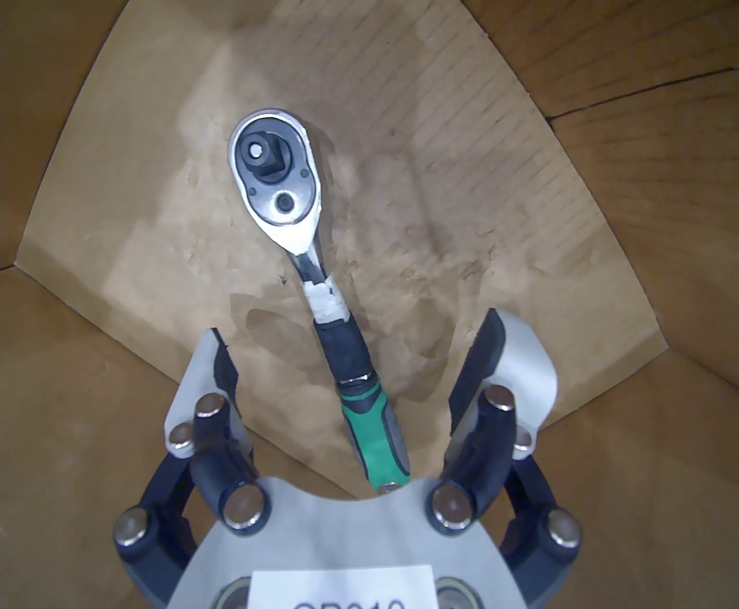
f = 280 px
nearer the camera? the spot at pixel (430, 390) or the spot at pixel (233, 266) spot at pixel (233, 266)
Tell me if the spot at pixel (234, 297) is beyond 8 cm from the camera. Yes
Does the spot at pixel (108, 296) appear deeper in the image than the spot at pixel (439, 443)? No
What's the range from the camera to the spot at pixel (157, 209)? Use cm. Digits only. 11.8
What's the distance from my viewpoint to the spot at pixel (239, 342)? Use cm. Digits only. 14.5
